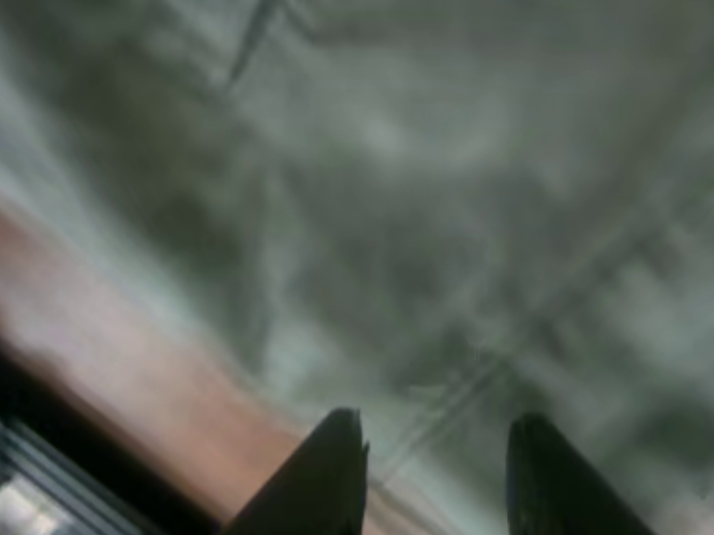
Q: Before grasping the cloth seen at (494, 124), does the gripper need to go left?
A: no
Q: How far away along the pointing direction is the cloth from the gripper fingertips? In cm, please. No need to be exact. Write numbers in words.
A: seven centimetres
